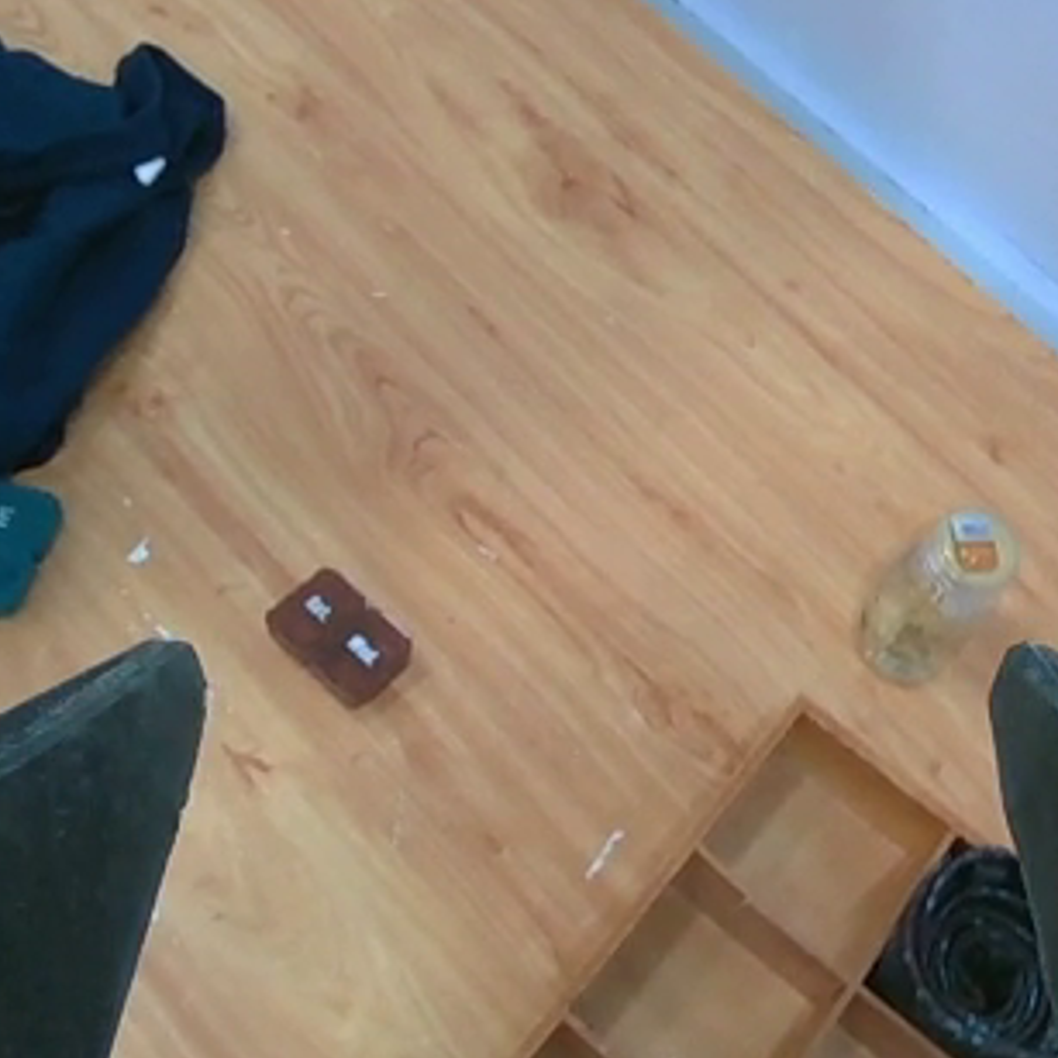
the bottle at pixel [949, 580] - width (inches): 1.8
